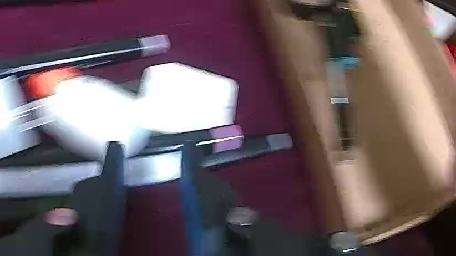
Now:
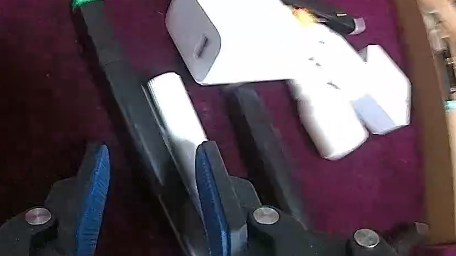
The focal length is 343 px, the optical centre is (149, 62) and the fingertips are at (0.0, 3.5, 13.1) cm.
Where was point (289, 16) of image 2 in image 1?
[14, 95]
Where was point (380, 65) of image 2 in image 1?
[168, 83]
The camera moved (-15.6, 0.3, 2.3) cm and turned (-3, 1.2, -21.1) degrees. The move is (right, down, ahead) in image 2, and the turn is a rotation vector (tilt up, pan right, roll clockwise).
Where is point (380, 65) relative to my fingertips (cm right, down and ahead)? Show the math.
Match in image 1: (168, 83)
Lens distortion: too large to triangulate
Depth ~ 20.0 cm
Right of the camera ~ 16.1 cm
Down from the camera ~ 0.2 cm
Offset = (right, down, depth) - fingertips = (16.1, 0.2, 20.0) - (0.0, 3.5, 13.1) = (16.1, -3.3, 6.9) cm
Between the fingers? no
